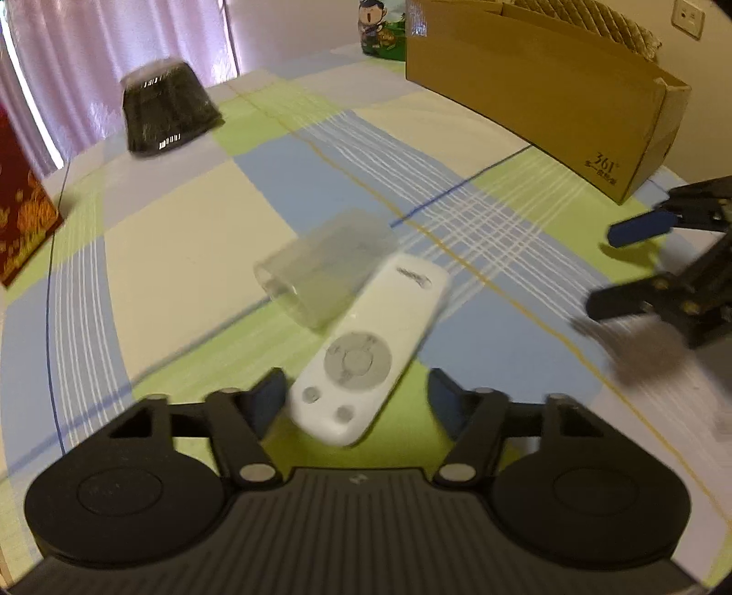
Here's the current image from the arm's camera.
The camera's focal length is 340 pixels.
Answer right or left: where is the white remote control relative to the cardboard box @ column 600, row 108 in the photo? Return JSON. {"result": "left"}
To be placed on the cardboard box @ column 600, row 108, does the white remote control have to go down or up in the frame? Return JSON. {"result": "up"}
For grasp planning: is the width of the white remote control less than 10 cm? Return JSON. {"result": true}
